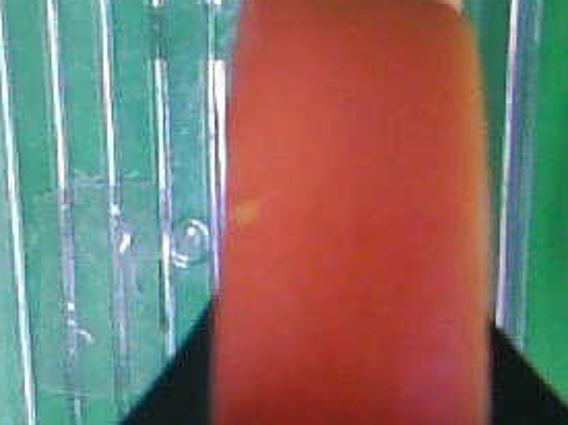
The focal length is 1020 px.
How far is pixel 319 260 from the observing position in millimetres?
63

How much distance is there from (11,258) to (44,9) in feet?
0.187

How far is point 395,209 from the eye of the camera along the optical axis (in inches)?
2.50

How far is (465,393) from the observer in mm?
67

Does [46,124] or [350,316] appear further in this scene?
[46,124]

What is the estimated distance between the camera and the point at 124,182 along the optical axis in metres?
0.222

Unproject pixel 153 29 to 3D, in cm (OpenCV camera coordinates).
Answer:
(-2.7, -3.8, 20.9)

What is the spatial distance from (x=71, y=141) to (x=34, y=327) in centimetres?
4.5

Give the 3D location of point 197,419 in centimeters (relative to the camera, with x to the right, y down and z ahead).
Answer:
(-0.7, 1.7, 9.0)

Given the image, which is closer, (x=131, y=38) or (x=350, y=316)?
(x=350, y=316)

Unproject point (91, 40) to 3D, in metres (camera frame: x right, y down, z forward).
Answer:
(-0.040, -0.036, 0.212)

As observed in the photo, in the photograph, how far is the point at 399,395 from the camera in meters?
0.064

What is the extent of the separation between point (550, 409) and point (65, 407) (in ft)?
0.560

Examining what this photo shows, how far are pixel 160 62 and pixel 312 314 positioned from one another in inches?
6.10

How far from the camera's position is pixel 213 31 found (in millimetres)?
208

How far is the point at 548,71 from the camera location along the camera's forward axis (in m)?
0.203

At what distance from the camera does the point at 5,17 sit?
8.35 inches

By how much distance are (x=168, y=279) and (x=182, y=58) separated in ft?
0.164

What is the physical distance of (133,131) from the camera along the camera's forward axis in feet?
0.714

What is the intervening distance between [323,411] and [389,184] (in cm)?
1.4
